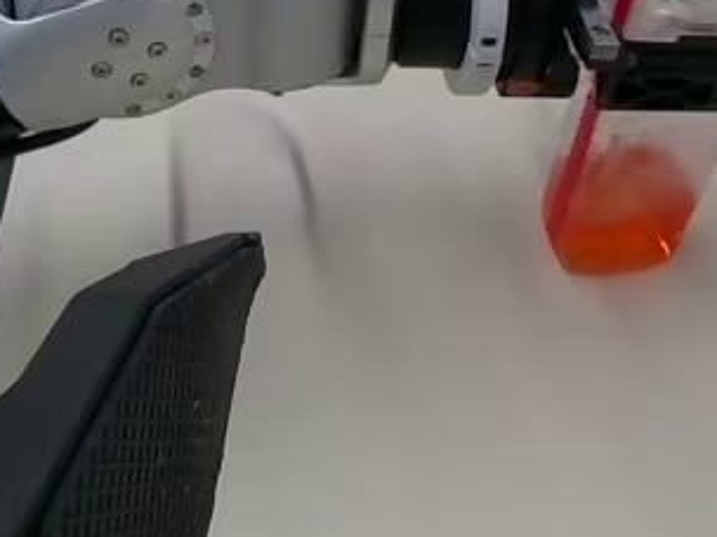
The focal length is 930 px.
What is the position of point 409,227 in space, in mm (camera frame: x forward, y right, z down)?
(393, 22, -18)

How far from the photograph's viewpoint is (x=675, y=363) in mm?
348

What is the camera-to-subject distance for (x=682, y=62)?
28.8cm

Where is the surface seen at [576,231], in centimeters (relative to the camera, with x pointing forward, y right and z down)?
(36.1, 8.6, -1.4)

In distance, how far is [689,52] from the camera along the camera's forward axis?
0.29 meters

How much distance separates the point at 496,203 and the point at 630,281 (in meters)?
0.07

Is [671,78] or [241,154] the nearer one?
[671,78]

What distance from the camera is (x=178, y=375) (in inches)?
3.21

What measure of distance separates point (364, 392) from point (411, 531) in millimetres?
54

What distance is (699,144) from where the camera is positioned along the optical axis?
331 millimetres

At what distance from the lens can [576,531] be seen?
30.5cm

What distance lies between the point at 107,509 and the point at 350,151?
0.36m

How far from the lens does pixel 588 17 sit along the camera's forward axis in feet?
0.96

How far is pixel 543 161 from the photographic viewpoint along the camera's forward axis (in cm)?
42.3

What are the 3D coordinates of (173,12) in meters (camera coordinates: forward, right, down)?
(0.276, -0.054, -0.076)

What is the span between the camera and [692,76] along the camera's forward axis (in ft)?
0.96

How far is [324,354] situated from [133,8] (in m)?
0.14

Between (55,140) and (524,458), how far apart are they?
191mm

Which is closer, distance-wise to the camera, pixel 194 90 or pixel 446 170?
pixel 194 90

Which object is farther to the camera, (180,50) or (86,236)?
(86,236)

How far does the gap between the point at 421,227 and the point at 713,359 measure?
0.13 m
